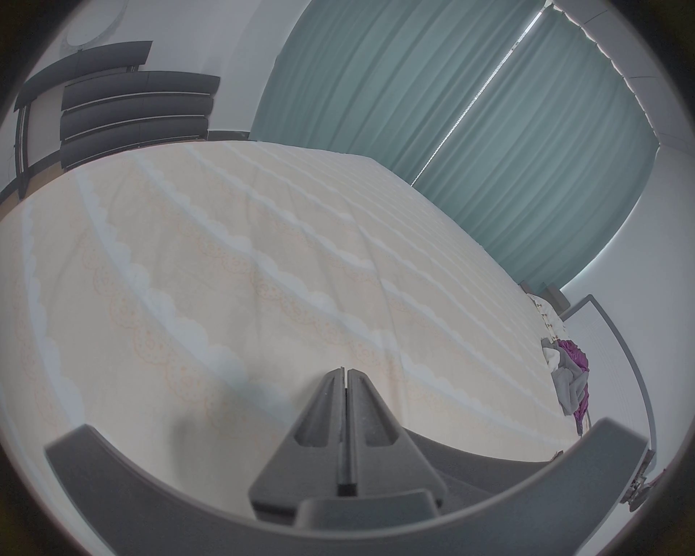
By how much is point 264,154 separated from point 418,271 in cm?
34.7

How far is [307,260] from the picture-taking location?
0.553 ft

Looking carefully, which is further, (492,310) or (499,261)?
(499,261)

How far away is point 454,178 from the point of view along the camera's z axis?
118.7 cm

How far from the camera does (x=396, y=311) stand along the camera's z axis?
0.600 ft

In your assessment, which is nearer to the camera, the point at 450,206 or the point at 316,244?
the point at 316,244

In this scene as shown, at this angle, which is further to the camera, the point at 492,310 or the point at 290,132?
the point at 290,132

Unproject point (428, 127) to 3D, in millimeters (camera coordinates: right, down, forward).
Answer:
(604, -1115, 1079)

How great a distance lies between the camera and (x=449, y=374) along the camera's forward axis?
0.525ft

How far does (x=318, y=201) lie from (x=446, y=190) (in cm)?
140.0

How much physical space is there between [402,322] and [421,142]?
1.530m

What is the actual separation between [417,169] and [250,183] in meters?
1.441

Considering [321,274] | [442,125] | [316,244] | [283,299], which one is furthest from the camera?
[442,125]

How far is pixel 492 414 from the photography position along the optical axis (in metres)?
0.149

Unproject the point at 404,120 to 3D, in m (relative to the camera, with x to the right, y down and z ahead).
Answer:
(0.438, -1.192, 1.117)

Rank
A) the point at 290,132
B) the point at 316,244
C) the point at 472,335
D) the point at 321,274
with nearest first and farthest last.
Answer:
the point at 321,274, the point at 316,244, the point at 472,335, the point at 290,132

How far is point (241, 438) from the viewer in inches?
2.53

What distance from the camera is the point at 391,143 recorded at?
124.2 centimetres

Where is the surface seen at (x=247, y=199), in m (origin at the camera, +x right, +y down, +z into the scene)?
(-0.112, -0.089, 0.186)

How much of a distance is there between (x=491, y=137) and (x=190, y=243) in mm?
1722

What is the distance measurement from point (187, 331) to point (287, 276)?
81 mm

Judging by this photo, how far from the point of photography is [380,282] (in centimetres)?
20.2

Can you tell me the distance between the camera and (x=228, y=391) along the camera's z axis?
0.076 meters
